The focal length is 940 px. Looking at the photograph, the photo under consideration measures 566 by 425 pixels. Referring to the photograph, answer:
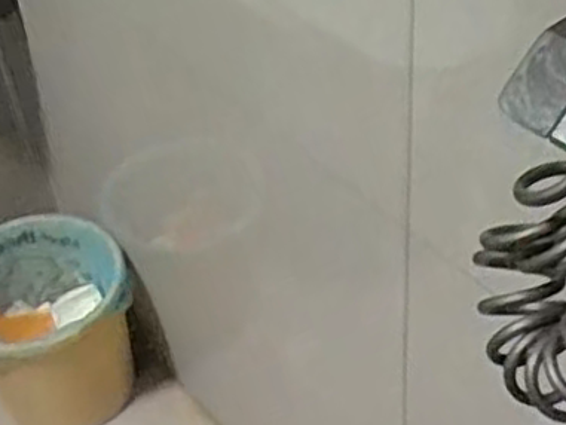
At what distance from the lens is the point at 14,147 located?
59.83 inches

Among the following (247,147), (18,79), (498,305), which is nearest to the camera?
(498,305)

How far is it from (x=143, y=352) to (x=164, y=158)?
32.2cm

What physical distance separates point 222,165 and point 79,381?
43.7 cm

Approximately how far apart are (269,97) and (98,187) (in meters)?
0.348

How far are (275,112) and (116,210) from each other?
12.89 inches

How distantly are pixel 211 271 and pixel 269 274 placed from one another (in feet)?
0.312

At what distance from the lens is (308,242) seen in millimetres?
1517

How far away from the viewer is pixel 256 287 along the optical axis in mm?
1550

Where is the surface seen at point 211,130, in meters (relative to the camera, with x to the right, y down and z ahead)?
(-0.116, -0.135, 1.538)

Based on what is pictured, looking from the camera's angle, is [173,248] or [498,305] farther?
[173,248]

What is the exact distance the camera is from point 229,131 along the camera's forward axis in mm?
1520

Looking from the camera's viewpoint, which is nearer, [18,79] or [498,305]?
[498,305]

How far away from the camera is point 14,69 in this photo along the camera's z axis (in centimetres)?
135.4

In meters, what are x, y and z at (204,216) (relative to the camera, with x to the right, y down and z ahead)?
(-0.131, 0.006, 1.582)

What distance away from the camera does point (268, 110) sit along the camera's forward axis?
4.960 ft

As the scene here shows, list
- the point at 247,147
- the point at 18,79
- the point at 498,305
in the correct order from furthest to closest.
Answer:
the point at 247,147 > the point at 18,79 > the point at 498,305

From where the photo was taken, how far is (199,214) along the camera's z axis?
159.3 centimetres

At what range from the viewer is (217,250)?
60.83 inches

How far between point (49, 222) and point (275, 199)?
1.142ft

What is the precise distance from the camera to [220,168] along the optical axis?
5.027ft

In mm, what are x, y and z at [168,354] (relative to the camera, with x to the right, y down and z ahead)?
(-187, 233, 1572)
